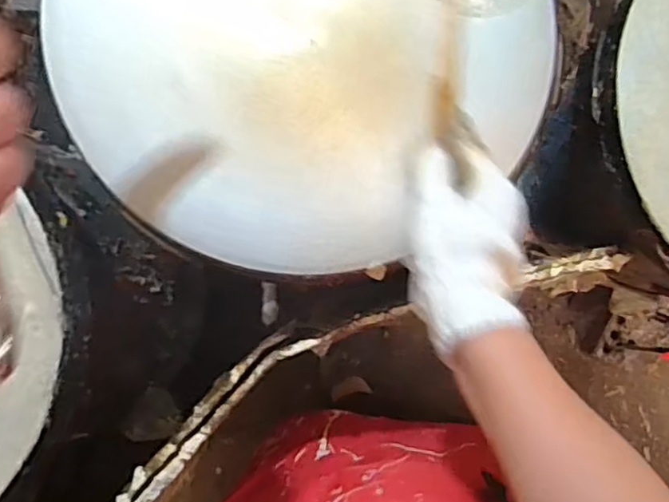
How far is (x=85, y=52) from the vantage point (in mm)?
508

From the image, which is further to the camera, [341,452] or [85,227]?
[341,452]

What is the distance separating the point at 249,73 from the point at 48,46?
0.149 meters

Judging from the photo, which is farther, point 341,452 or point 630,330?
point 630,330

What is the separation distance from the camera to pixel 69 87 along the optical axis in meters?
0.512

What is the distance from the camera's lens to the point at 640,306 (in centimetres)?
77.9

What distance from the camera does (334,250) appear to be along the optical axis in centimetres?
49.1

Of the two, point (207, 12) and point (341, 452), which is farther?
point (341, 452)

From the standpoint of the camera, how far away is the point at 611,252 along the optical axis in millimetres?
582

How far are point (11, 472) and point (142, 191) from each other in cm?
23.0

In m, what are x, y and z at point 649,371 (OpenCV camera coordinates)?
(0.721, 0.277, 1.315)

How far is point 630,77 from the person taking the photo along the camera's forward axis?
0.470 m

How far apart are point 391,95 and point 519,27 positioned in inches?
4.77

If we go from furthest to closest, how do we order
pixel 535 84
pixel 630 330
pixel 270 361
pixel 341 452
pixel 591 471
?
pixel 630 330 > pixel 341 452 > pixel 270 361 > pixel 535 84 > pixel 591 471

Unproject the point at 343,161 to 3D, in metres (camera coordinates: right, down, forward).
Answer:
(0.010, -0.069, 0.486)

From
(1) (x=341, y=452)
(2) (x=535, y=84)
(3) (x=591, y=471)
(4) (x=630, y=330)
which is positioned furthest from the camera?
(4) (x=630, y=330)

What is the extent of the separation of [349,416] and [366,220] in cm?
47.6

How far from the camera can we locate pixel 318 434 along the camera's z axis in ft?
2.628

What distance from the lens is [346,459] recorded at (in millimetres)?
699

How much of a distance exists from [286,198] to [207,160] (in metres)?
0.066

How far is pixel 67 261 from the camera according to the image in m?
0.535

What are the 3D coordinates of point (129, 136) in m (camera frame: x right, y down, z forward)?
(-0.148, -0.086, 0.508)

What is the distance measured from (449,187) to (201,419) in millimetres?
337
